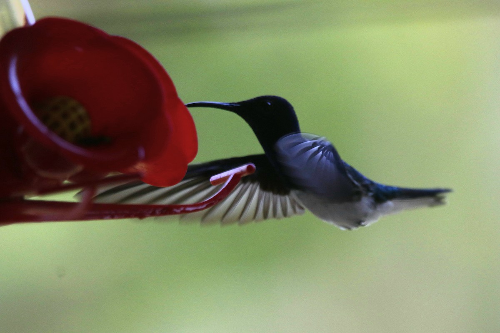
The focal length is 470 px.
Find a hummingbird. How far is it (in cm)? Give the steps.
Location: (280, 178)
Edges: (100, 190), (450, 190)
Apparent size = 450 - 100 = 350 px
Real size ≈ 10.8 cm
Distance from the camera = focal length × real size / apparent size = 470 × 10.8 / 350 = 14.5 cm
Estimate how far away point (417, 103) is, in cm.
20.3
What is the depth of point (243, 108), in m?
0.138
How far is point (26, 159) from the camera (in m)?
0.089
